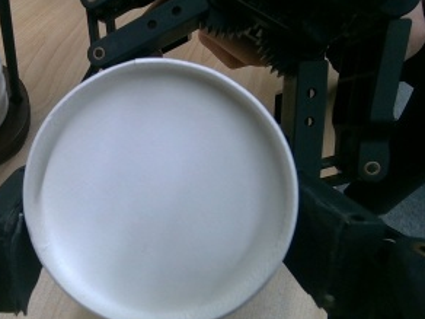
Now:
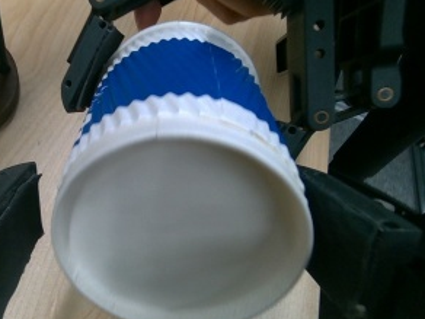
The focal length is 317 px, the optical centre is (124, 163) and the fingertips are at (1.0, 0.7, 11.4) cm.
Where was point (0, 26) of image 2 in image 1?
[15, 60]
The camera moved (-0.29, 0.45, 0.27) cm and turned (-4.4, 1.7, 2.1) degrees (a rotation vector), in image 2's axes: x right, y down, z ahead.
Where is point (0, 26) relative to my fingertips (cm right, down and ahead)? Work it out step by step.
Match in image 1: (15, 60)
Lens distortion: small
Without the rotation = (15, 60) rotated by (4.4, -1.7, -2.1) degrees = (-3, 35)
Disparity in y = 35 - 26 = 9 px, too small to triangulate
Depth ~ 18.1 cm
Right of the camera = (x - centre x) * depth / focal length = (0 - 124) * 18.1 / 317 = -7.1 cm
Down from the camera = (y - centre y) * depth / focal length = (26 - 163) * 18.1 / 317 = -7.8 cm
From the fingertips = (right, down, depth) - fingertips = (-7.1, -7.8, 18.1) - (1.0, 0.7, 11.4) = (-8.1, -8.5, 6.7) cm
Between the fingers? no
